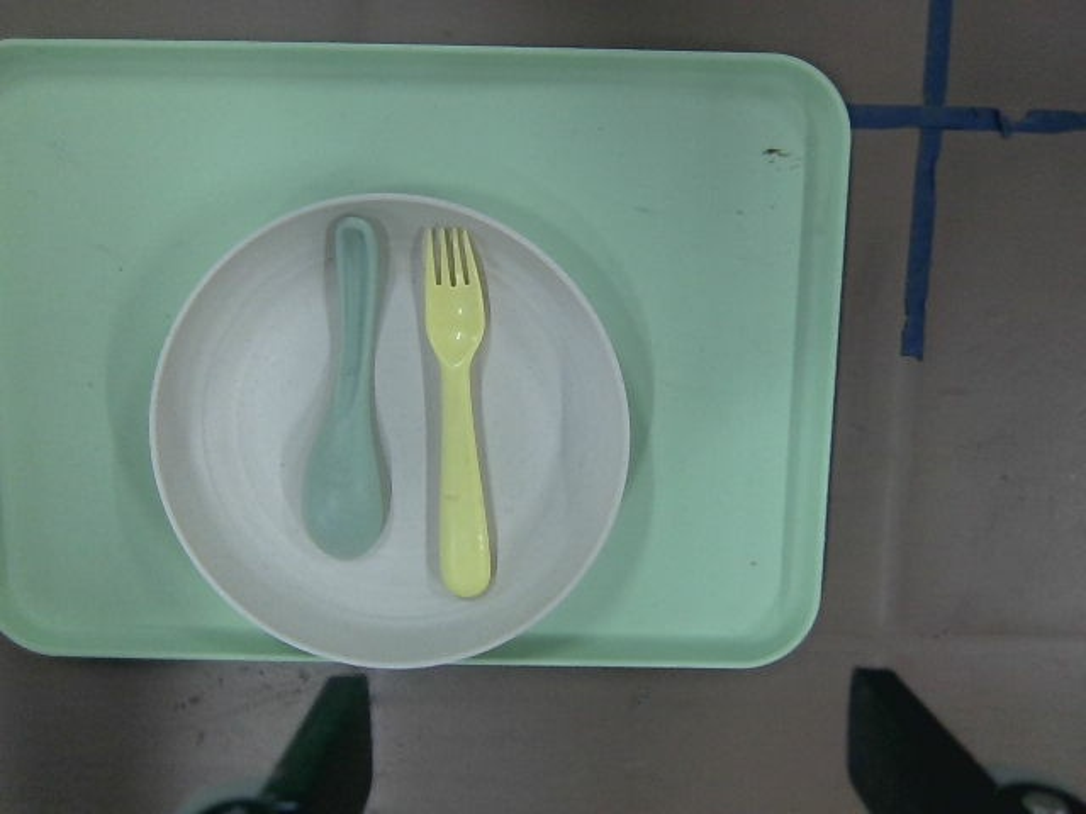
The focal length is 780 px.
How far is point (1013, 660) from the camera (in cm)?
31.9
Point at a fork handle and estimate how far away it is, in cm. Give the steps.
Position in the image: (462, 526)
Endpoints: (465, 365), (465, 597)
Apparent span = 597 − 365 = 232 px
True span ≈ 9.0 cm
Distance from the camera = focal length × true span ÷ apparent span = 780 × 9.0 ÷ 232 = 30.3 cm
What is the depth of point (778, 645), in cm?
31.5
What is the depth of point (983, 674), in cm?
31.9
